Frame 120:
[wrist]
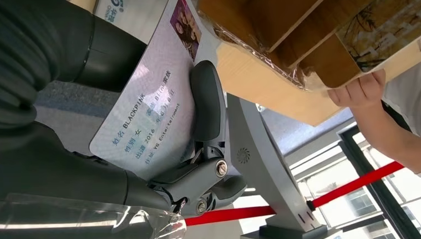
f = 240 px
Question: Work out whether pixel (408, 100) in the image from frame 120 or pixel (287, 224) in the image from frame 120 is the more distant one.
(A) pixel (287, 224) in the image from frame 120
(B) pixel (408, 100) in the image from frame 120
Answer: (A)

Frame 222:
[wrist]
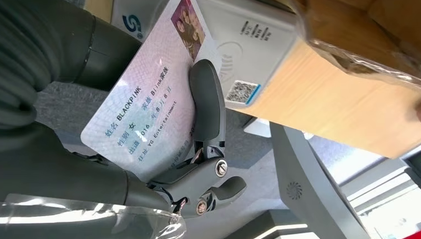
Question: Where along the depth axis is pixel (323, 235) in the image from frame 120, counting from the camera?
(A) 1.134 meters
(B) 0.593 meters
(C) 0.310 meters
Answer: (A)

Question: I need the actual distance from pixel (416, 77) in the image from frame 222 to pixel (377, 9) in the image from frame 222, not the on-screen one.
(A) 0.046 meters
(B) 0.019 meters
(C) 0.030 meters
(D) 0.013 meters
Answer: (A)

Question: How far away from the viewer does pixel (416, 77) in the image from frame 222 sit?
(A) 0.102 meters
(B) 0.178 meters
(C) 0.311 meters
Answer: (A)

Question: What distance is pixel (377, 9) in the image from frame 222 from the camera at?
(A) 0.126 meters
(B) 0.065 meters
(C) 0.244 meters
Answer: (A)

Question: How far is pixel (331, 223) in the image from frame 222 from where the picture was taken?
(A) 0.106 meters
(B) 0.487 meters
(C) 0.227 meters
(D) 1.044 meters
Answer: (D)

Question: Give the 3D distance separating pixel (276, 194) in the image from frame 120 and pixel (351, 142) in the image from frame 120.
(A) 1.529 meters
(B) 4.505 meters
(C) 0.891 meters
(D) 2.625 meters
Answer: (D)

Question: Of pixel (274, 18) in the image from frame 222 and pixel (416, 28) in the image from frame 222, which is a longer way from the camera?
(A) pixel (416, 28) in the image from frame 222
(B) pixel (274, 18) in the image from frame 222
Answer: (B)

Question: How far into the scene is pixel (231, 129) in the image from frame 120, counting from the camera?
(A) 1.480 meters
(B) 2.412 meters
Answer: (A)

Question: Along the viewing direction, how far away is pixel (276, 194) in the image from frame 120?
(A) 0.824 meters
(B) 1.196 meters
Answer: (B)

